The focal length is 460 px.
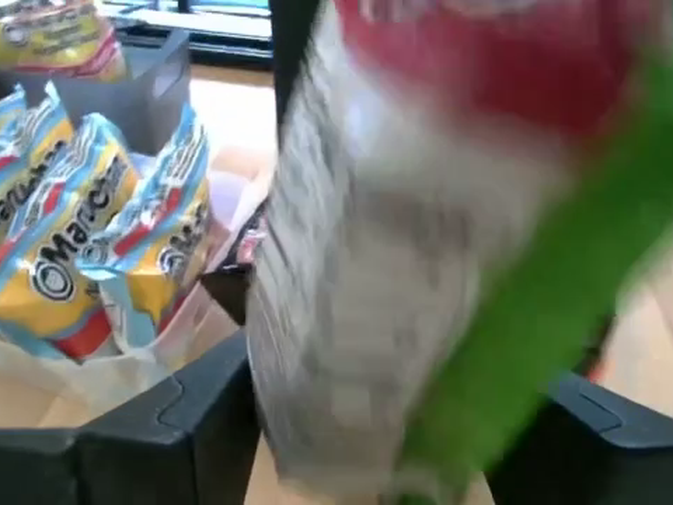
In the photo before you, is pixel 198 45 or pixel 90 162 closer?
pixel 90 162

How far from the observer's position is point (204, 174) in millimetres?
243

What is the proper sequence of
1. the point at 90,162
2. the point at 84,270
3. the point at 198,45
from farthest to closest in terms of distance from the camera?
the point at 198,45 → the point at 90,162 → the point at 84,270

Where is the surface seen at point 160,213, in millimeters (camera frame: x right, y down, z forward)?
(-81, -18, 205)

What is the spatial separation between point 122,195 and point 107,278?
98mm

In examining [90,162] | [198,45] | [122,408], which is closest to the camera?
[122,408]

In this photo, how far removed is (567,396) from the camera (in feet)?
0.23

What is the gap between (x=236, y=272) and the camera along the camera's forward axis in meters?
0.19

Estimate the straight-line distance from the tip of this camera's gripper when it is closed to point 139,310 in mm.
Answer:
123

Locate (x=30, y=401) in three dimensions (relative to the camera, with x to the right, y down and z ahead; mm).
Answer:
(-177, 86, 252)

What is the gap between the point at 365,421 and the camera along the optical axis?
0.212 feet

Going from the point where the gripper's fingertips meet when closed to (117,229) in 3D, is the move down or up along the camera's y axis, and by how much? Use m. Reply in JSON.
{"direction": "up", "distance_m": 0.030}

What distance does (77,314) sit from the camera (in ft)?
0.68

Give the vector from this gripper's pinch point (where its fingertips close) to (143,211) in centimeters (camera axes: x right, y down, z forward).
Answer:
(-9.4, -3.9, 9.5)

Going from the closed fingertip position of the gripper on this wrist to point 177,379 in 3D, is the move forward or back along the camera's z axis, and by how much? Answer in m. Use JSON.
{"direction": "back", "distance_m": 0.037}

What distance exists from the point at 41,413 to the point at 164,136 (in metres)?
0.29

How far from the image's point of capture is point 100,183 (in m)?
0.24

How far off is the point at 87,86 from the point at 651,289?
492mm

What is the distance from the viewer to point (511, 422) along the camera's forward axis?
6.2cm

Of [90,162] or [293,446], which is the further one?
[90,162]

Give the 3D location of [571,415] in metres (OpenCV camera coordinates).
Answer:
(0.032, 0.023, 0.064)

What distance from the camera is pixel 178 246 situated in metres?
0.21

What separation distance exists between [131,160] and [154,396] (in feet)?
0.80

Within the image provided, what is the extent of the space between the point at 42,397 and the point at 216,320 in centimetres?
10.9

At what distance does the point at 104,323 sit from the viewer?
0.719 feet

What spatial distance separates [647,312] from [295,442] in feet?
1.14

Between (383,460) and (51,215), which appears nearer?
(383,460)
